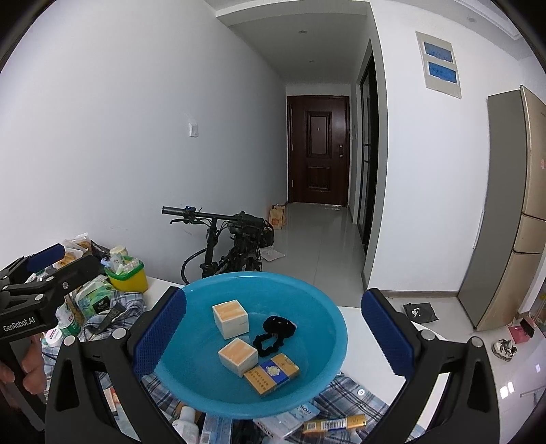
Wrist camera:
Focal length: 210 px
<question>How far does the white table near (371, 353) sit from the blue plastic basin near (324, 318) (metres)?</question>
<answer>0.14 m</answer>
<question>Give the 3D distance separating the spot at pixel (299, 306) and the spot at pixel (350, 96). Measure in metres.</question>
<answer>4.03 m</answer>
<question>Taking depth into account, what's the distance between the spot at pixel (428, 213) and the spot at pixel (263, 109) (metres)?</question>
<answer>2.30 m</answer>
